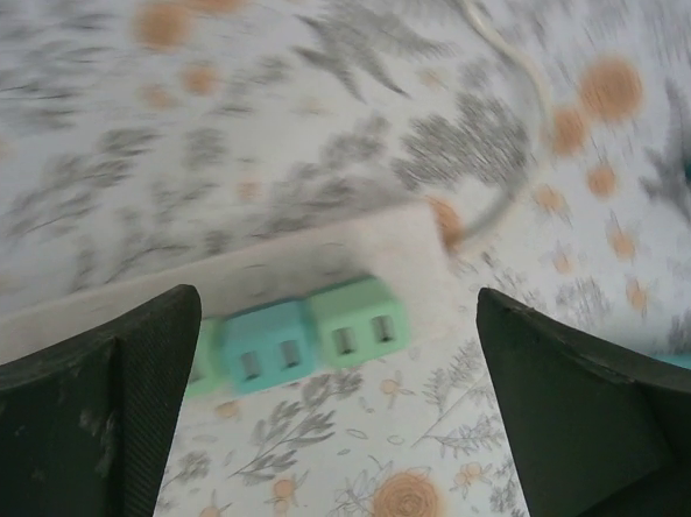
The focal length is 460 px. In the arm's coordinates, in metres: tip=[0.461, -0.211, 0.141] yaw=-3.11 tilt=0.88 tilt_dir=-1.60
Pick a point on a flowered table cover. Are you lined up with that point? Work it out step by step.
Flowered table cover: at (171, 112)
Where the gripper would land if lowered straight down: (325, 274)
Error right in the image ≈ -0.089 m
Error up in the image ≈ 0.094 m
Image right, in the arm's axes = (cos(yaw), sin(yaw)) = (cos(-3.11), sin(-3.11)) = (-1.000, -0.032)
Image up, in the arm's axes = (-sin(yaw), cos(yaw)) = (0.032, -1.000)
Move = error right × image right + error up × image up = -0.089 × (-1.000, -0.032) + 0.094 × (0.032, -1.000) = (0.092, -0.091) m
Goal = tip + move = (0.461, -0.211) + (0.092, -0.091) = (0.553, -0.302) m
Length of the move = √(0.092² + (-0.091)²) = 0.129 m
Lined up (within 0.02 m)? 0.129 ≥ 0.02, so no
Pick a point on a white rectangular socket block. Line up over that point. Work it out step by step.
White rectangular socket block: at (392, 243)
Where the gripper would land if lowered straight down: (325, 274)
Error right in the image ≈ 0.036 m
Error up in the image ≈ 0.017 m
Image right, in the arm's axes = (cos(yaw), sin(yaw)) = (cos(-3.11), sin(-3.11)) = (-1.000, -0.032)
Image up, in the arm's axes = (-sin(yaw), cos(yaw)) = (0.032, -1.000)
Move = error right × image right + error up × image up = 0.036 × (-1.000, -0.032) + 0.017 × (0.032, -1.000) = (-0.035, -0.018) m
Goal = tip + move = (0.461, -0.211) + (-0.035, -0.018) = (0.426, -0.229) m
Length of the move = √((-0.035)² + (-0.018)²) = 0.039 m
Lined up before moving (within 0.02 m)? 0.039 ≥ 0.02, so no
